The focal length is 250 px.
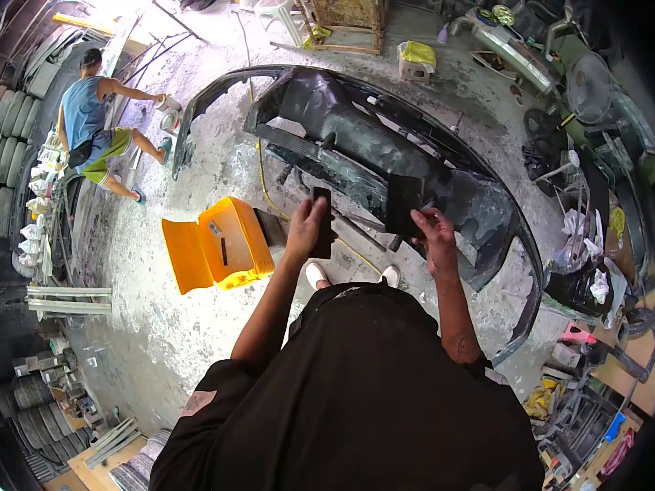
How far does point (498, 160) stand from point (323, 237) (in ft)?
5.057

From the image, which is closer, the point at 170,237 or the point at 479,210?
the point at 479,210

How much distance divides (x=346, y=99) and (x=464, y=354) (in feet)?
2.249

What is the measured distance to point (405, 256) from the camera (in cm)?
140.3

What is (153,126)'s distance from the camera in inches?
76.37

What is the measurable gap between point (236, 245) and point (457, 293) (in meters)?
1.039

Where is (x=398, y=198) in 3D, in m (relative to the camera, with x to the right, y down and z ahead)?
(0.132, -0.087, 0.450)

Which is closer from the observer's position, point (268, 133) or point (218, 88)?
point (268, 133)

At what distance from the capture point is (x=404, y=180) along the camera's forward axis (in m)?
0.446

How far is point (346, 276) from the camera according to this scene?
1483mm

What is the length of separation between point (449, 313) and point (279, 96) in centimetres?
76.7

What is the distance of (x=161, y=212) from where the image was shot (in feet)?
6.037

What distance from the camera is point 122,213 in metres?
1.960

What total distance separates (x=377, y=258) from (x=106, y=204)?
2.923 metres

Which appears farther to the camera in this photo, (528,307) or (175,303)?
(175,303)

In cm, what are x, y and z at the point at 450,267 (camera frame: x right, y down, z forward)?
(22.4, 3.7, 41.4)

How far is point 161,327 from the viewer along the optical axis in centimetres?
182.6

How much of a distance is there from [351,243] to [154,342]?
2.048 meters

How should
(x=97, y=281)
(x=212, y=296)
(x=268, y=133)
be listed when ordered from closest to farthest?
1. (x=268, y=133)
2. (x=212, y=296)
3. (x=97, y=281)

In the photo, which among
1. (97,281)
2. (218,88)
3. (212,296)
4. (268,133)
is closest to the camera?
(268,133)

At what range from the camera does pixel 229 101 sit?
1706 millimetres

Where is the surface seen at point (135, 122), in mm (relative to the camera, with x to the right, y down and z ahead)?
(-2084, -1419, 1936)

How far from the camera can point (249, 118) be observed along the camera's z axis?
697 mm
